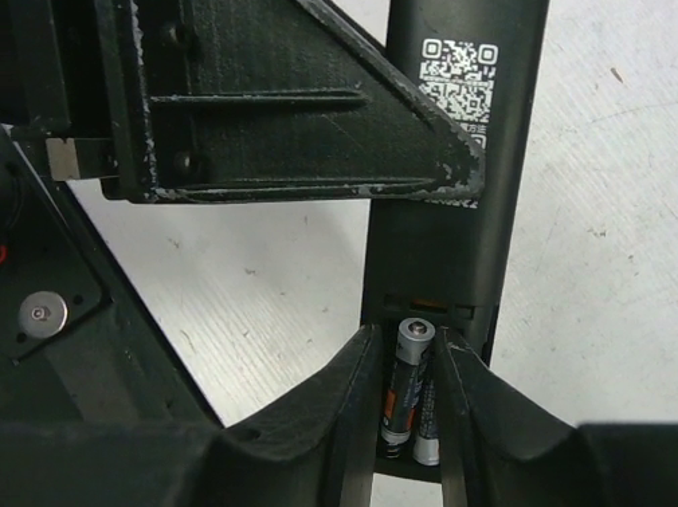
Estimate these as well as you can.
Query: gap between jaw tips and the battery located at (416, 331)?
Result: 4 mm
